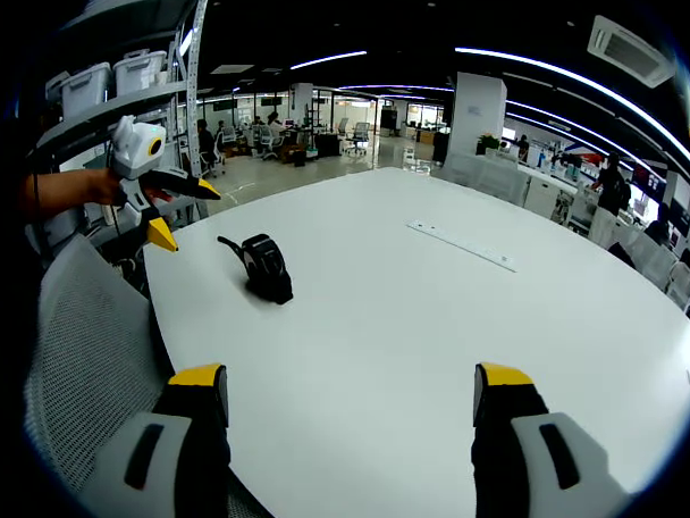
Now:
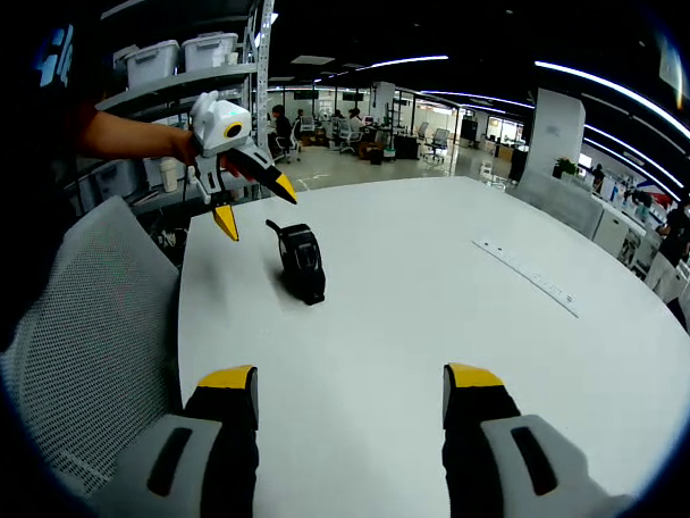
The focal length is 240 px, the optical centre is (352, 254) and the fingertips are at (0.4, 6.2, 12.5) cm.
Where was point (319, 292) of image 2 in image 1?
[288, 292]
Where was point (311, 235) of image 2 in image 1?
[272, 242]
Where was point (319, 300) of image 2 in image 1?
[289, 298]
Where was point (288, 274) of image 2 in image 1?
[254, 281]
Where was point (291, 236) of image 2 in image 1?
[255, 246]
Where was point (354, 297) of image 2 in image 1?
[319, 293]
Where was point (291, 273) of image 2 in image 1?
[257, 279]
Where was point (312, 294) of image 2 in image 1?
[282, 295]
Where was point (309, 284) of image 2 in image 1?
[276, 286]
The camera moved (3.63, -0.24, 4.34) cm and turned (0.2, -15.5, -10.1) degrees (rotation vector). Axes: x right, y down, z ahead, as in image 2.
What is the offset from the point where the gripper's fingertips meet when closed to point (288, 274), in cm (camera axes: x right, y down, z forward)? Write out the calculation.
Match in image 1: (254, 281)
Lens distortion: too large to triangulate
Depth by eye ≈ 34.4 cm
Right of the camera ≈ -9.4 cm
Down from the camera ≈ 2.9 cm
From the fingertips = (right, down, depth) - fingertips = (-9.4, 2.9, 34.4) - (0.4, 6.2, 12.5) = (-9.8, -3.3, 21.9) cm
Would the fingertips close on that exact spot? no
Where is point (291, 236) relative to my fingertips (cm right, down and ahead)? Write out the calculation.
Match in image 1: (255, 246)
Lens distortion: too large to triangulate
Depth by eye ≈ 30.8 cm
Right of the camera ≈ -8.1 cm
Down from the camera ≈ -2.4 cm
From the fingertips = (right, down, depth) - fingertips = (-8.1, -2.4, 30.8) - (0.4, 6.2, 12.5) = (-8.5, -8.6, 18.3) cm
Would the fingertips close on that exact spot? no
